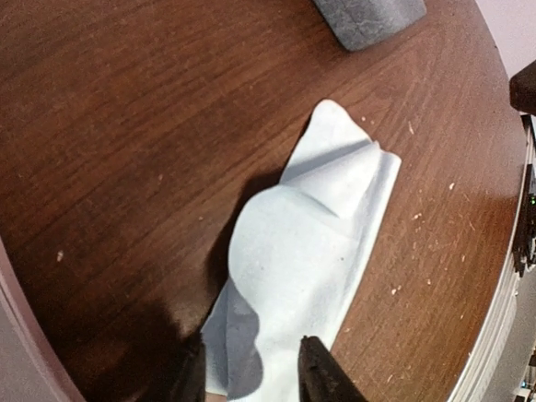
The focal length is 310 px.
Query: fingers -> the crumpled cloth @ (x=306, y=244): lateral, vertical, depth?
(1) 0.022 m to the left, 0.013 m up, 0.044 m forward (2) 0.022 m to the right, 0.013 m up, 0.044 m forward
Result: 2
